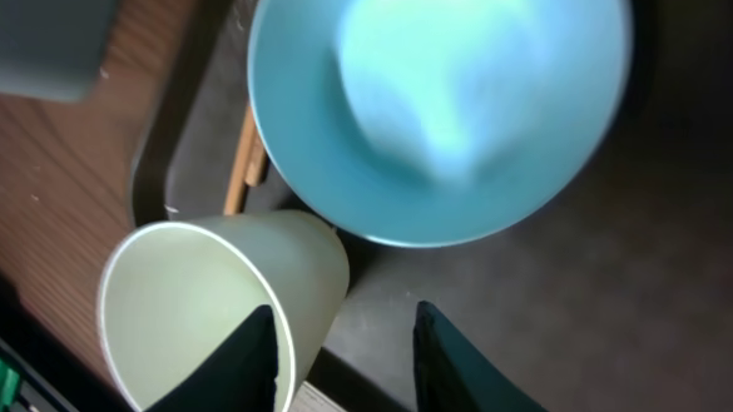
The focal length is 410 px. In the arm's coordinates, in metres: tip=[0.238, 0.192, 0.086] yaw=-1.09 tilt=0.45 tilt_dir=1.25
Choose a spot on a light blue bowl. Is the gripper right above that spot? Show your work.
Light blue bowl: at (406, 211)
Where the gripper would land: (405, 245)
Gap right in the picture ≈ 0.005 m
Gap up in the picture ≈ 0.020 m
Picture right, in the arm's axes = (cos(yaw), sin(yaw)) = (cos(-1.09), sin(-1.09)) = (0.462, -0.887)
Picture up, in the arm's axes = (-sin(yaw), cos(yaw)) = (0.887, 0.462)
Move = gap right * picture right + gap up * picture up = 0.005 * (0.462, -0.887) + 0.020 * (0.887, 0.462) = (0.020, 0.005) m
Target = tip + move = (0.238, 0.192) + (0.020, 0.005) = (0.258, 0.197) m
Length of the move = sqrt(0.020^2 + 0.005^2) = 0.021 m
Lined up (within 0.02 m)? 0.021 >= 0.02, so no
